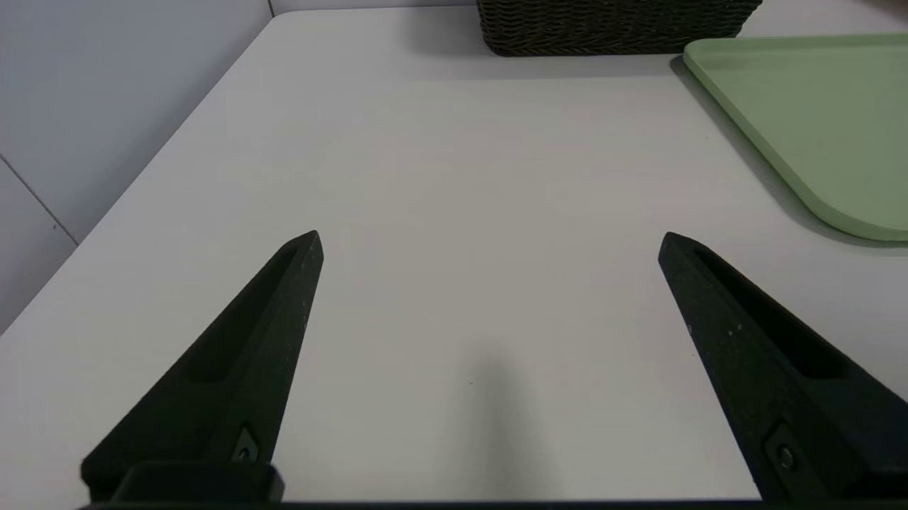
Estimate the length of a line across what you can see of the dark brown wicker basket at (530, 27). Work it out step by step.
True size: about 23.8 cm
Opposite edges: (482, 27), (740, 27)
Size in pixels = 740 - 482 = 258 px
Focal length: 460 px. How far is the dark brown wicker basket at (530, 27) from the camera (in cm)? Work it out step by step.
Distance from the camera = focal length * true size / size in pixels = 460 * 23.8 / 258 = 42.4 cm
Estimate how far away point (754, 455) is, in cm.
8.3
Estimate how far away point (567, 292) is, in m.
0.227
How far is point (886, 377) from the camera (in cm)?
18.9
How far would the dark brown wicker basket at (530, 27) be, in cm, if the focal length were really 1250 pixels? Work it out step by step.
Distance from the camera = focal length * true size / size in pixels = 1250 * 23.8 / 258 = 115.3 cm
